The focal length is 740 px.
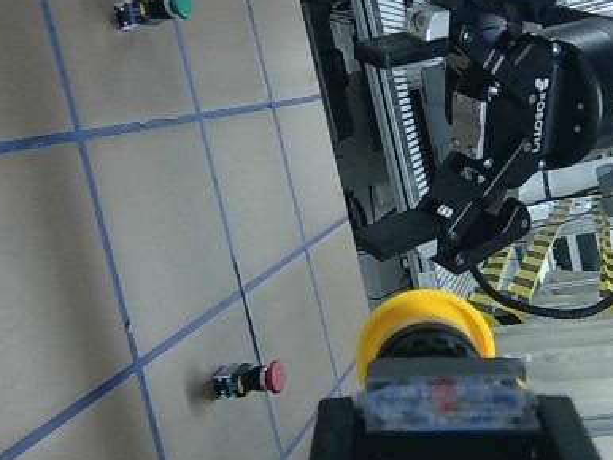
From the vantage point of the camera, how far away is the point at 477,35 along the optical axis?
317 millimetres

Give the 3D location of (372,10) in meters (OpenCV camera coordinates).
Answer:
(0.178, -0.600, 1.969)

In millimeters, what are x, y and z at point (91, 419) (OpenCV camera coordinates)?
(-194, 172, 712)

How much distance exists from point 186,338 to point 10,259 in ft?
0.87

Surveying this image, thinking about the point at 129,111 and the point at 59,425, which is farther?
the point at 129,111

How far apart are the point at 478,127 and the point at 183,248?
60.4cm

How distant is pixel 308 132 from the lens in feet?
4.34

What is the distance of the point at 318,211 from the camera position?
130.4cm

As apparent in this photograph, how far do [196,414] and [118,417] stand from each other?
0.14 meters

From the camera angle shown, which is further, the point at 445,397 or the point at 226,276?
the point at 226,276

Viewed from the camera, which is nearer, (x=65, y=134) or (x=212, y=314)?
(x=65, y=134)

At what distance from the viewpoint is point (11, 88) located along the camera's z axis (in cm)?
68.0

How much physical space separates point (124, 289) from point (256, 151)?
0.39 metres

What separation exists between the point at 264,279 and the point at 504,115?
2.488ft

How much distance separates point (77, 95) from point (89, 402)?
296mm

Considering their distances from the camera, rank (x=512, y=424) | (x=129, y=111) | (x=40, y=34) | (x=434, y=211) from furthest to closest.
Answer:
(x=129, y=111)
(x=40, y=34)
(x=434, y=211)
(x=512, y=424)

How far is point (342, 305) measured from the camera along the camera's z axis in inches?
52.78

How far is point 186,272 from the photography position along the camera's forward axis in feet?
2.92

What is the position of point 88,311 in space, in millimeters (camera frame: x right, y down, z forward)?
(-204, 76, 727)

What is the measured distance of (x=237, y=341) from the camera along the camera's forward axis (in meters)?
0.98

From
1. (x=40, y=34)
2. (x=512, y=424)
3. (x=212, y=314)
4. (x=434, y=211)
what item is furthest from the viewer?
(x=212, y=314)

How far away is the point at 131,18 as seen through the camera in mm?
831

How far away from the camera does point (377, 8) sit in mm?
1975
